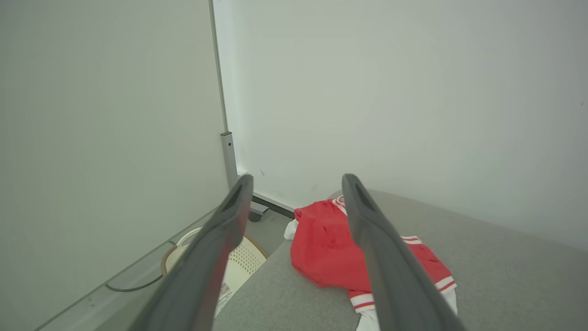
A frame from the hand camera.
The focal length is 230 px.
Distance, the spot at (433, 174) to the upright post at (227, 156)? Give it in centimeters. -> 72.7 cm
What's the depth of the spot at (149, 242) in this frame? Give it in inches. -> 28.6 in
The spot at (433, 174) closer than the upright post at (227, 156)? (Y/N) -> Y
